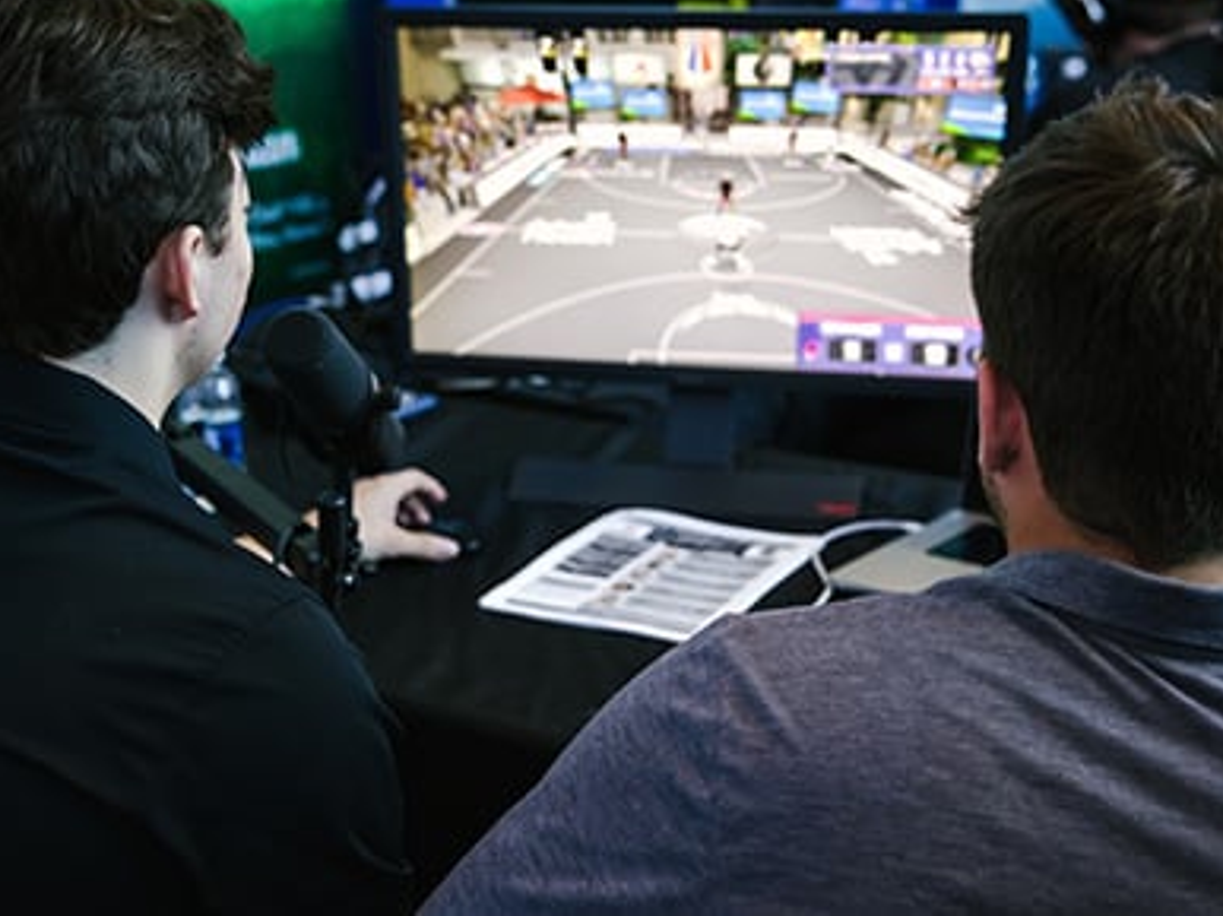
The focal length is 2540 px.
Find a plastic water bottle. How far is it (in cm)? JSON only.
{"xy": [217, 413], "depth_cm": 225.8}
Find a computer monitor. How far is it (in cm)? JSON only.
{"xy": [695, 191], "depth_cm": 211.1}
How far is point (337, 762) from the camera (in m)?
1.513
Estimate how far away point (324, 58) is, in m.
2.734
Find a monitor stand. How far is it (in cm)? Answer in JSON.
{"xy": [692, 473], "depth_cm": 219.3}
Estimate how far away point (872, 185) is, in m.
2.088
